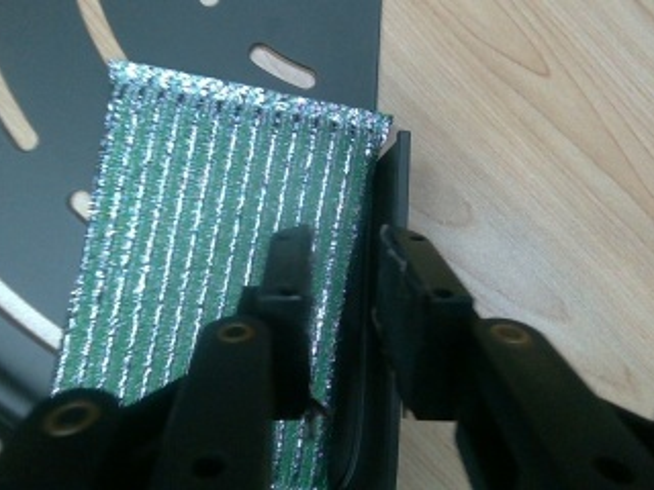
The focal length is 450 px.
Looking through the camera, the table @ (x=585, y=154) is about 17.3 cm away.
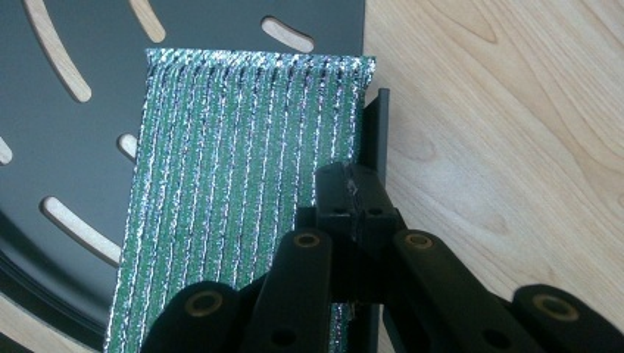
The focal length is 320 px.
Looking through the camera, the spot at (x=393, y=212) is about 8.1 cm away.
